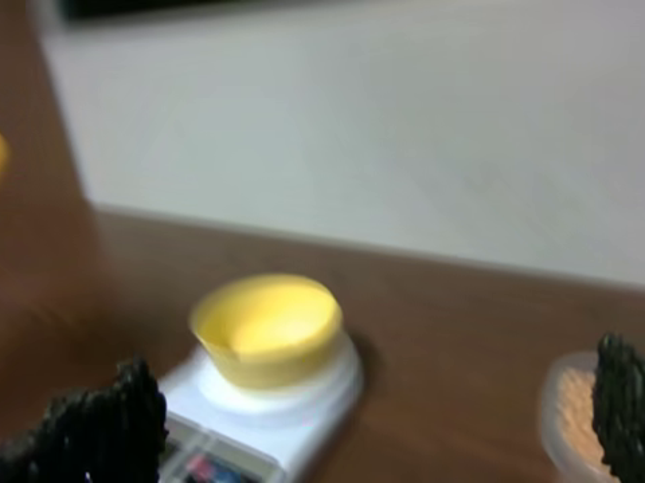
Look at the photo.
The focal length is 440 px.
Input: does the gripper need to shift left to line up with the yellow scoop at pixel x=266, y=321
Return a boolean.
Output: True
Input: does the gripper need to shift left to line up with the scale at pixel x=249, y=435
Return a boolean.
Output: True
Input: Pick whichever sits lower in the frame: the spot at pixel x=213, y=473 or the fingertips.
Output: The spot at pixel x=213, y=473
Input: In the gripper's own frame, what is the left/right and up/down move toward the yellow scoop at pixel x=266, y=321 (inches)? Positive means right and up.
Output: (-3.8, -6.8)
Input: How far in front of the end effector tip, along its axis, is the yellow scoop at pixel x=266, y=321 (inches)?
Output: 10.8
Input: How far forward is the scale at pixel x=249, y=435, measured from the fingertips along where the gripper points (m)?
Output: 0.167
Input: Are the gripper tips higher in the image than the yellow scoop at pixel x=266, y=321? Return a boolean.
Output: False
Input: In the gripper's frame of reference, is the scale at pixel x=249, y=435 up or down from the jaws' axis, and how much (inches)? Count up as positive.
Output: -8.0
